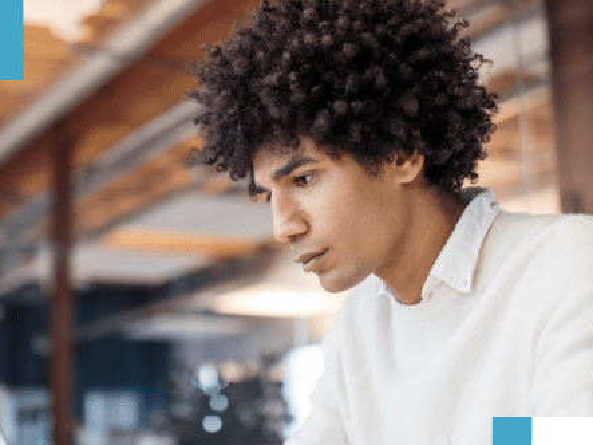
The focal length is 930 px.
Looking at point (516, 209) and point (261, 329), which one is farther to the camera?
point (261, 329)

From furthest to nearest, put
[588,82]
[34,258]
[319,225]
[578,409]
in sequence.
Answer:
1. [34,258]
2. [588,82]
3. [319,225]
4. [578,409]

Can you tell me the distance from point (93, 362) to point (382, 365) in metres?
5.55

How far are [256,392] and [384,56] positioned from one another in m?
4.57

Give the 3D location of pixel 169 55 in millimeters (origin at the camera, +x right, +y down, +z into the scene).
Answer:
(-643, -841, 4719)

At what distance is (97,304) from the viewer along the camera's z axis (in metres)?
7.01

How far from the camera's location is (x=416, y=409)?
4.88ft

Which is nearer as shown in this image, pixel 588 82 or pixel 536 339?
pixel 536 339

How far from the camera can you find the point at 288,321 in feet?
21.3

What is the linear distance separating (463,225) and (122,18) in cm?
333

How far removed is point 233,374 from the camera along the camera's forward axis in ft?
20.7

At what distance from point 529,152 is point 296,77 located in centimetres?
203

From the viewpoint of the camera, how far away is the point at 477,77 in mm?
1612

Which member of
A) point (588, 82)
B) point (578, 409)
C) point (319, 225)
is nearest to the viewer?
point (578, 409)

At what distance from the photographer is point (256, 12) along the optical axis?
5.19 feet

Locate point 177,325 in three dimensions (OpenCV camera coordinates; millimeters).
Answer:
(-914, 786, 7110)

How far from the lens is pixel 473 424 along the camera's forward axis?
1.40 metres

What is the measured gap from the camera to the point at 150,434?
243 inches

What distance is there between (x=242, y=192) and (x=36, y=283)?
1717mm

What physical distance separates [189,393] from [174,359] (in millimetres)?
518

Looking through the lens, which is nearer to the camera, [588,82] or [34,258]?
[588,82]

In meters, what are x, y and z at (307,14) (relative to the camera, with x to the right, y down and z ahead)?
(0.02, -0.33, 1.50)

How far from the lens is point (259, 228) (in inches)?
271
